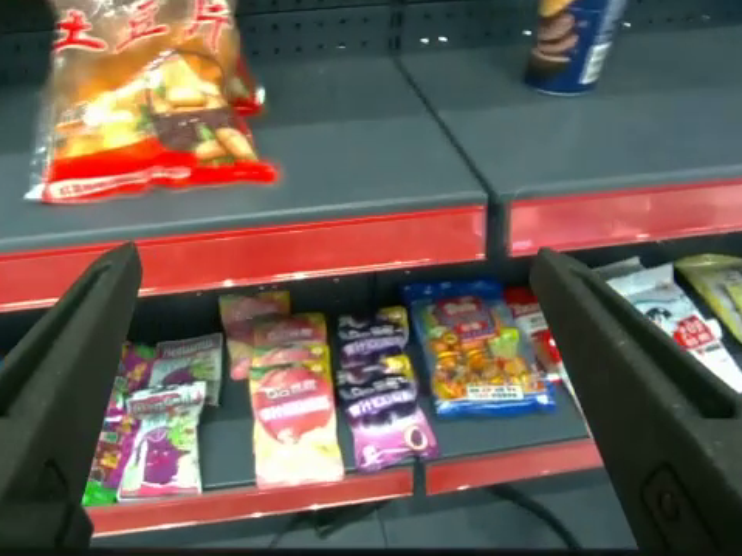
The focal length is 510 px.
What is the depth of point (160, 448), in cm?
66.6
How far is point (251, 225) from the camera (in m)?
0.356
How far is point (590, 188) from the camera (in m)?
0.365
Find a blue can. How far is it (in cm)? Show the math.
Pixel: (578, 20)
Edge pixels: (536, 36), (607, 50)
Size in pixels = √((607 - 536)² + (50 - 36)²) = 72 px
True size ≈ 6.3 cm
Depth = focal length · true size / size in pixels = 510 · 6.3 / 72 = 44.6 cm
